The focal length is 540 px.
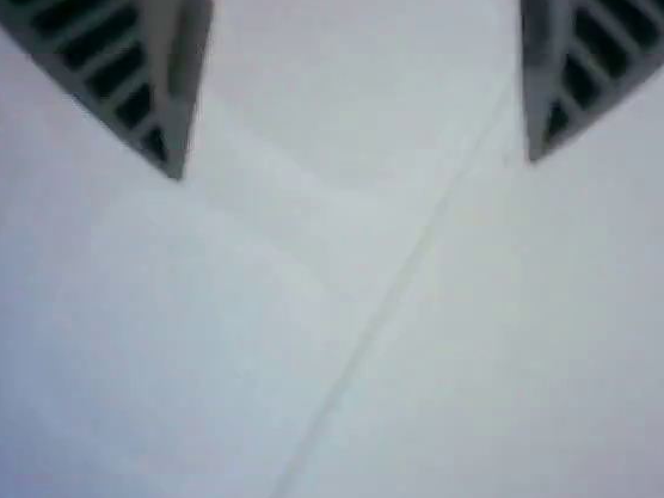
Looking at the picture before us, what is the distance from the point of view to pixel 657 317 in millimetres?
244

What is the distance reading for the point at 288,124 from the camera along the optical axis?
0.228 metres

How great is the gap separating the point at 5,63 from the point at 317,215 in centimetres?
13.9

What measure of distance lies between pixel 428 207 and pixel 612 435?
133 millimetres

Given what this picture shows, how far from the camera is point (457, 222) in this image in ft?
0.772

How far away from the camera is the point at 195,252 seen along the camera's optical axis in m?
0.230

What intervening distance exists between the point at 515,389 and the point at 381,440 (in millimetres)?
64

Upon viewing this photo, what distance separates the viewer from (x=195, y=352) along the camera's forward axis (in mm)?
234

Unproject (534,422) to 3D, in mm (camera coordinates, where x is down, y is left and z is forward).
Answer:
(77, -90, 244)

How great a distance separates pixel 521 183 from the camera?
0.236m

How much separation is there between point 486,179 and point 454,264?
39 millimetres

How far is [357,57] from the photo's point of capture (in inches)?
8.93

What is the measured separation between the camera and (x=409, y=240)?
0.235 m

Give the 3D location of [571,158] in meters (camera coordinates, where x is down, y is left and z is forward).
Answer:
(-0.039, -0.103, 0.236)

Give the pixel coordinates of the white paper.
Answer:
(196, 372)
